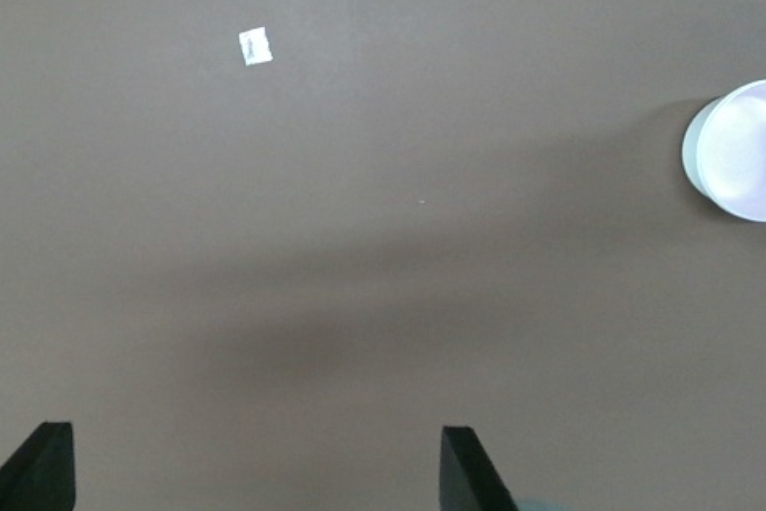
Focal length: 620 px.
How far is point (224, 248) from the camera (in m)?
0.590
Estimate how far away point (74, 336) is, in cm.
60.8
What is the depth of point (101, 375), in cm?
61.2
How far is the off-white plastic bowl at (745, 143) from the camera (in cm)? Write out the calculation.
True span ≈ 11.6 cm
Edges: (745, 85), (745, 217)
Span in pixels = 217 - 85 = 132 px
Depth = focal length * true span / span in pixels = 620 * 11.6 / 132 = 54.5 cm
